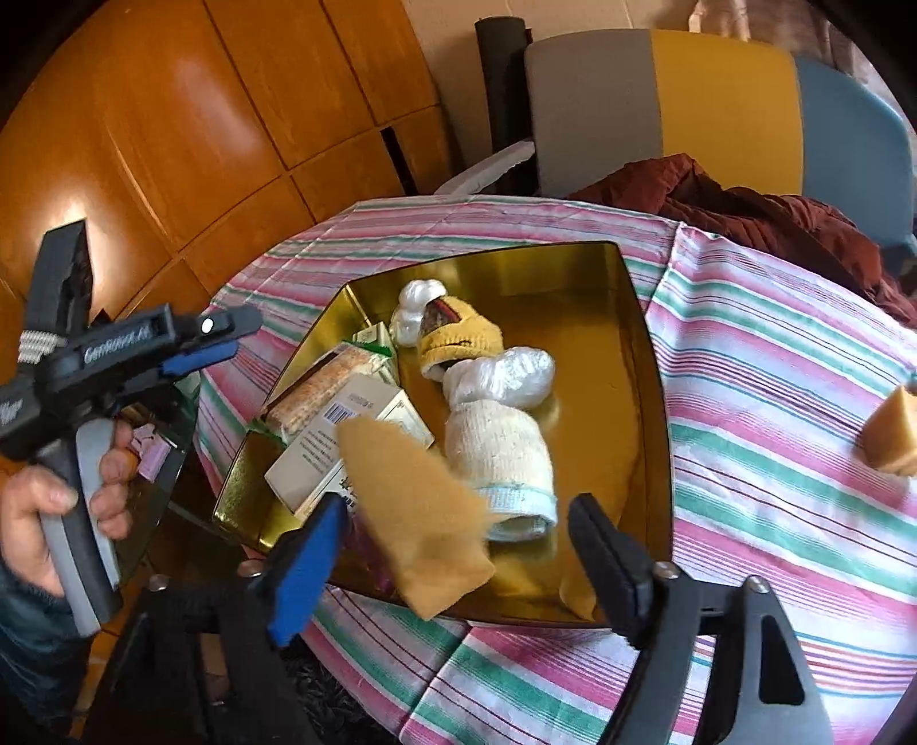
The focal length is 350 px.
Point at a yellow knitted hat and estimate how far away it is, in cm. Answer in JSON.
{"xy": [457, 332], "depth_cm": 25.5}
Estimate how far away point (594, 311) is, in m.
0.283
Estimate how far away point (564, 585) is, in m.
0.167
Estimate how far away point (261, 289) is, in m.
0.607
